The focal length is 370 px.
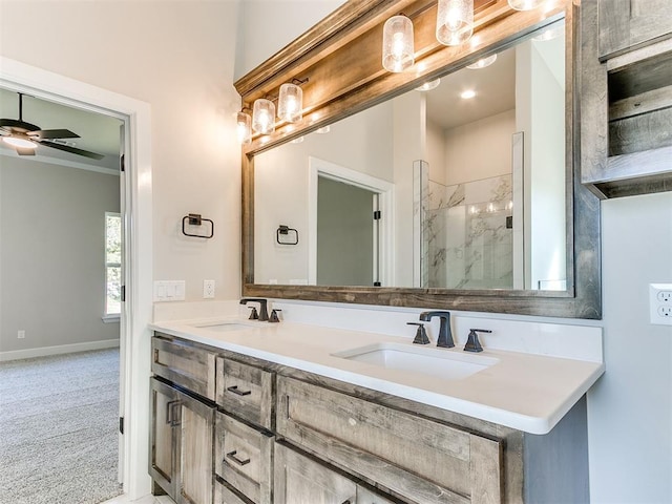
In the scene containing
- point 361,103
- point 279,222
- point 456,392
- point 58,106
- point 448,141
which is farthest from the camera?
point 58,106

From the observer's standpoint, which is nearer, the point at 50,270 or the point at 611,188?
the point at 611,188

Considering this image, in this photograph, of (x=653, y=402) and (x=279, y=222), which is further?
(x=279, y=222)

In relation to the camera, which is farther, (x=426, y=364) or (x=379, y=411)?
(x=426, y=364)

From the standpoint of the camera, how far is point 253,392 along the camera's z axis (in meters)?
1.32

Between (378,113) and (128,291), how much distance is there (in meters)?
1.60

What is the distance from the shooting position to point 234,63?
96.1 inches

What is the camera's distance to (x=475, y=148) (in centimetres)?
141

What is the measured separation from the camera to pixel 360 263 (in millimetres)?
1800

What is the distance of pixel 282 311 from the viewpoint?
212 cm

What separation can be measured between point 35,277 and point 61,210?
968mm

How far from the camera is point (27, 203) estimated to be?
494cm

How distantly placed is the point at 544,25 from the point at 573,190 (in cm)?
56

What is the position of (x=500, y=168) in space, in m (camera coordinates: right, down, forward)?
(0.59, -0.30, 1.35)

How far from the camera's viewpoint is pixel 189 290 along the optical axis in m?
2.18

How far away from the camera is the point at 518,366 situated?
1.05 m

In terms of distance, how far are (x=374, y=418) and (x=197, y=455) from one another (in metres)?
1.04

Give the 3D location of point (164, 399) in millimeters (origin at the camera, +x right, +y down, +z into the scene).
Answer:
(-856, 736, 1860)

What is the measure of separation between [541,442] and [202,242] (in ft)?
6.44

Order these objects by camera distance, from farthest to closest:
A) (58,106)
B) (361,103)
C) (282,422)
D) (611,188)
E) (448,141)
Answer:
(58,106), (361,103), (448,141), (282,422), (611,188)

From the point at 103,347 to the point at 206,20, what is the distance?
5.04 m

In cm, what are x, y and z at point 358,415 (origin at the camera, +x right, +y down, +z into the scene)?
(6, 43, 99)

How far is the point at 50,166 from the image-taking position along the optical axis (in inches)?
202
